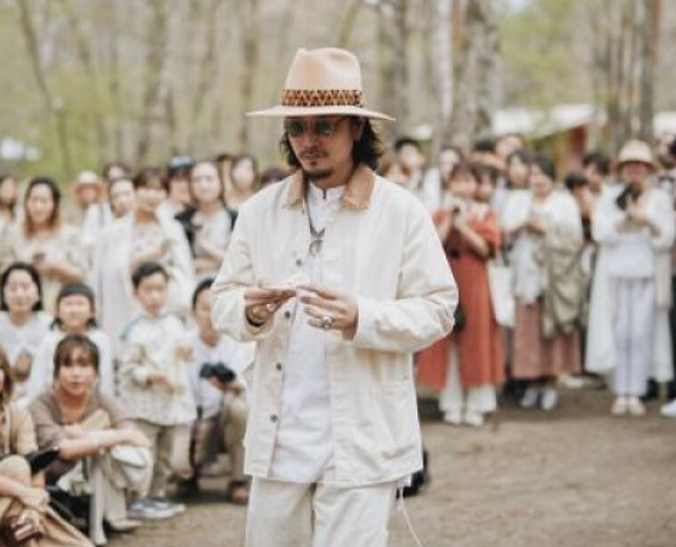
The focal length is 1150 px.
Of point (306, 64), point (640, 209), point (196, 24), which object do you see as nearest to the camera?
point (306, 64)

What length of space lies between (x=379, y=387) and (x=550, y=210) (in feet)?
20.3

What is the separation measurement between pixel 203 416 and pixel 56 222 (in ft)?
7.30

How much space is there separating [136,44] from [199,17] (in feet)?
28.2

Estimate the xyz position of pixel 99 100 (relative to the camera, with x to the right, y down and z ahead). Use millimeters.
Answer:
(-5268, -3816, 25356)

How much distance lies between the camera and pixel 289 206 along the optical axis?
378 cm

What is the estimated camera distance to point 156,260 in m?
8.00

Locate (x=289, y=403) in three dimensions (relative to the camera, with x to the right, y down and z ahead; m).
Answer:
(-0.15, 0.41, 3.67)

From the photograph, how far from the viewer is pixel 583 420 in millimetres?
9350

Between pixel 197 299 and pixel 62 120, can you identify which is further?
pixel 62 120

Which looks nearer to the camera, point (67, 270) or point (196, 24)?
point (67, 270)

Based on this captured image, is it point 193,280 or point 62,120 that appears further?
point 62,120

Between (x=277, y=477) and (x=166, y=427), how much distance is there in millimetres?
3390

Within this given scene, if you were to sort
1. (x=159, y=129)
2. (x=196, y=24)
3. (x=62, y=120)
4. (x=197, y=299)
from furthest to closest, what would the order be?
(x=196, y=24) > (x=62, y=120) > (x=159, y=129) > (x=197, y=299)

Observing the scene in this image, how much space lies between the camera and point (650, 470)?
25.1ft

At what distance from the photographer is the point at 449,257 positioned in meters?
9.11

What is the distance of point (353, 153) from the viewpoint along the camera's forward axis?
3804 millimetres

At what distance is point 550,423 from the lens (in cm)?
930

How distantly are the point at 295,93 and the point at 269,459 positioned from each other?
1155mm

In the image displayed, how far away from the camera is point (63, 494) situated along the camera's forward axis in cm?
624

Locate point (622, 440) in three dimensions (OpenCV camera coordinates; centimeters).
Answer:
(210, 124, 856)

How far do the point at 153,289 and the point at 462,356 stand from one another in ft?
9.91

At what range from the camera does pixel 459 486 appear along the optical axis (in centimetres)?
745
